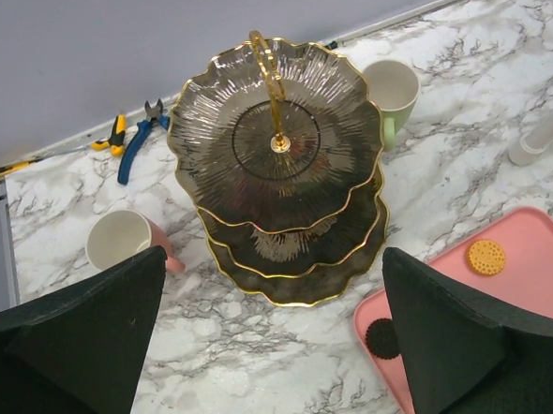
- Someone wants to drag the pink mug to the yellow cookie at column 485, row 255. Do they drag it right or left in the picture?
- Right
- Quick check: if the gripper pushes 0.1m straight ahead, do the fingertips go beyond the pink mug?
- No
